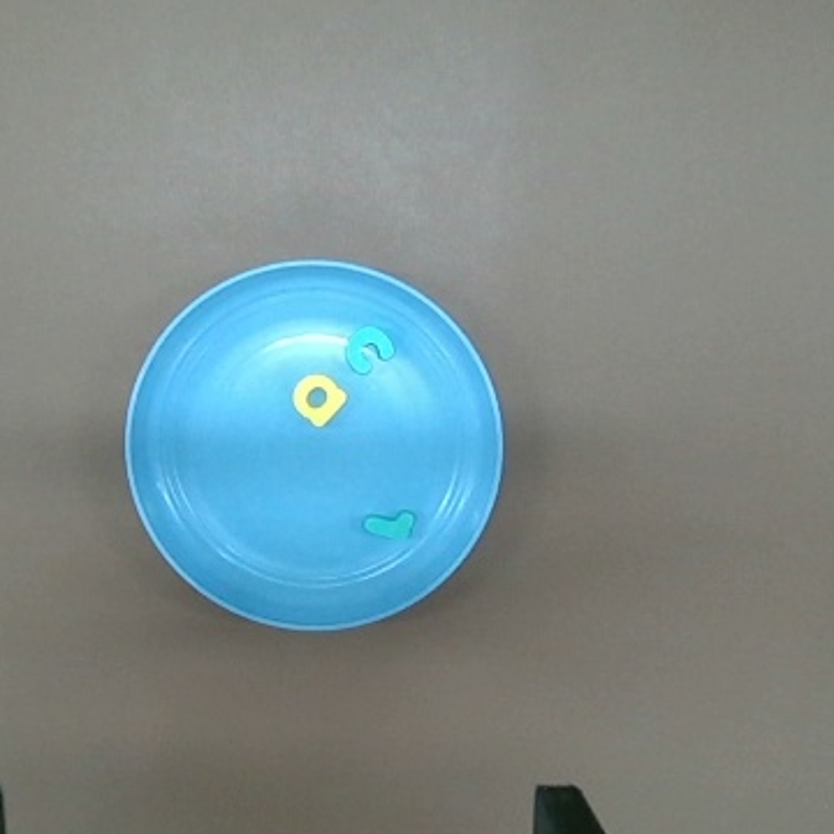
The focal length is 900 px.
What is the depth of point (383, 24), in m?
0.449
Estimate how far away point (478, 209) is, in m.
0.467
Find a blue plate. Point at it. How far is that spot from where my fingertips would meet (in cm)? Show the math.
Where the fingertips would meet: pixel (272, 806), depth ~ 16.4 cm
Blue plate: pixel (313, 420), depth ~ 48.4 cm
Ahead = object depth - fingertip depth = 48.4 - 16.4 = 32.0 cm
Right of the fingertips ~ 0.2 cm
Down from the fingertips ~ -8.7 cm
Distance = sqrt(ahead**2 + right**2 + down**2) = sqrt(32.0**2 + 0.2**2 + (-8.7)**2) = 33.2 cm
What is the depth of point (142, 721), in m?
0.527
